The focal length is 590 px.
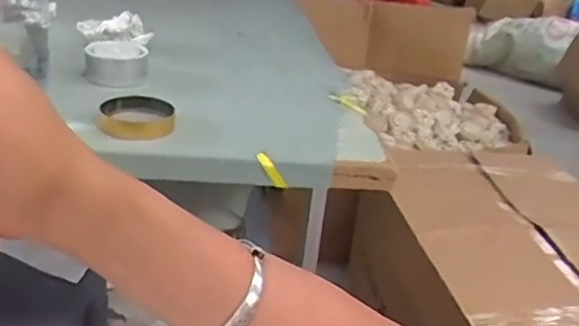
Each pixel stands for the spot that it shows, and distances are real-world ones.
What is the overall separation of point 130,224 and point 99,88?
458 mm

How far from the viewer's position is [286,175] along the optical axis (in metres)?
0.552

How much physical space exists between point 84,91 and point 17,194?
18.75 inches

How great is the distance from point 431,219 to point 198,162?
2.216ft

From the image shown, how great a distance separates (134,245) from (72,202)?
0.034 meters

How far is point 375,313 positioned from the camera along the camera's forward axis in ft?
1.161

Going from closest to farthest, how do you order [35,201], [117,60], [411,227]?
[35,201] → [117,60] → [411,227]

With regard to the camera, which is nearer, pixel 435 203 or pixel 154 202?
pixel 154 202

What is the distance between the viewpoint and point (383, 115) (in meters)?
1.642

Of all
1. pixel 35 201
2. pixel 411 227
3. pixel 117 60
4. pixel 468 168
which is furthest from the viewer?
pixel 468 168

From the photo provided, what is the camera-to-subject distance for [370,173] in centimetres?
56.2

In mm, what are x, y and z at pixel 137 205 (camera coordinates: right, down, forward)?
(-66, 18, 258)

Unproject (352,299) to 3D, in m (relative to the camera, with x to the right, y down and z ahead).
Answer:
(0.037, 0.080, 0.348)

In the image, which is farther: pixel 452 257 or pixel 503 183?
pixel 503 183

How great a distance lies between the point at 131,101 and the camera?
1.937 ft

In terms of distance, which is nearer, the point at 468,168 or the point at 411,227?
the point at 411,227

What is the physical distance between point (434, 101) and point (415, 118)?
20.2 cm

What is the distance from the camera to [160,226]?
26.5 cm

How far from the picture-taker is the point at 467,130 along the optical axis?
5.831 feet

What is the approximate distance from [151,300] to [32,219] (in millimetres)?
72

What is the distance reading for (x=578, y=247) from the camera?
43.84 inches

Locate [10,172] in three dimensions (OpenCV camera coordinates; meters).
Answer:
(-0.103, 0.004, 0.219)

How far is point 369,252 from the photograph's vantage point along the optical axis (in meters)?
1.130
